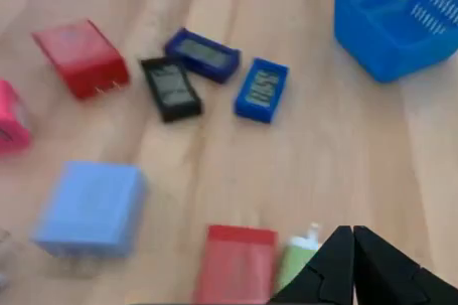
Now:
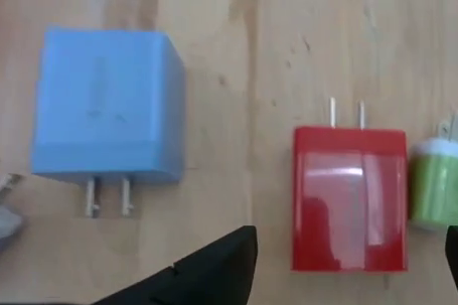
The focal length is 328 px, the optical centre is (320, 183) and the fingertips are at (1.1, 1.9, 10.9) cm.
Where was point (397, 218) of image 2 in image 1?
[263, 282]
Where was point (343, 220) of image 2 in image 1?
[229, 281]
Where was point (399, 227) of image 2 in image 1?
[263, 287]
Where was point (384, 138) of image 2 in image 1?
[262, 234]
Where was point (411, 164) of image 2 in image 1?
[282, 253]
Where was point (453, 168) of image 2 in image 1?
[303, 254]
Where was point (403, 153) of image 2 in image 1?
[271, 243]
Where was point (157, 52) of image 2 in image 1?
[130, 179]
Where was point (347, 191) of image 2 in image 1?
[234, 264]
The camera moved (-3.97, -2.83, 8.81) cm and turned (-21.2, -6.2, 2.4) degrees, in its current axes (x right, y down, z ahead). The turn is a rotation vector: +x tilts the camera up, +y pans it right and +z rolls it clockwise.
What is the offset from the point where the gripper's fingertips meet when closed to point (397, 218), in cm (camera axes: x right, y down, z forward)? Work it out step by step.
In image 1: (263, 282)
Lens distortion: small
With the camera's turn undone = (263, 282) rotated by (21.2, 6.2, -2.4) degrees = (302, 159)
Parallax in x = 302 − 397 = -95 px
Pixels from centre = 302 − 320 = -18 px
Depth = (focal length × move right − pixels from centre × move ahead) / parallax = (328 × (-3.97) − (-18) × 8.81) / (-95) = (-1302.16 − (-158.58)) / (-95) = -1143.58 / (-95) = 12.0 cm
Right of the camera = (x − centre x) × depth / focal length = (397 − 320) × 12.0 / 328 = 2.8 cm
Down from the camera = (y − centre y) × depth / focal length = (218 − 183) × 12.0 / 328 = 1.3 cm
Offset = (right, down, depth) − fingertips = (2.8, 1.3, 12.0) − (1.1, 1.9, 10.9) = (1.7, -0.6, 1.1) cm
If I closed now, would that point be between the fingertips? maybe
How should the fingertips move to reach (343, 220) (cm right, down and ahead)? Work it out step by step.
In image 1: (229, 281)
Lens distortion: small
With the camera's turn undone = (229, 281) rotated by (21.2, 6.2, -2.4) degrees = (271, 159)
Parallax in x = 271 − 343 = -72 px
Pixels from centre = 271 − 320 = -49 px
Depth = (focal length × move right − pixels from centre × move ahead) / parallax = (328 × (-3.97) − (-49) × 8.81) / (-72) = (-1302.16 − (-431.69)) / (-72) = -870.47 / (-72) = 12.1 cm
Right of the camera = (x − centre x) × depth / focal length = (343 − 320) × 12.1 / 328 = 0.8 cm
Down from the camera = (y − centre y) × depth / focal length = (220 − 183) × 12.1 / 328 = 1.4 cm
Offset = (right, down, depth) − fingertips = (0.8, 1.4, 12.1) − (1.1, 1.9, 10.9) = (-0.3, -0.5, 1.2) cm
If I closed now, would that point be between the fingertips? maybe
